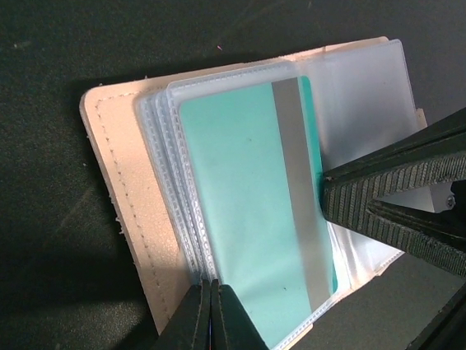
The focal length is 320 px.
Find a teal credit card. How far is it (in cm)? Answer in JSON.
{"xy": [252, 137], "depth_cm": 10.3}
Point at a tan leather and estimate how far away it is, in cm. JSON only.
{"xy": [107, 105], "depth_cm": 8.3}
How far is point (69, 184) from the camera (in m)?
0.082
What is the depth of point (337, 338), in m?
0.142
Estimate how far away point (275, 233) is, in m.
0.109
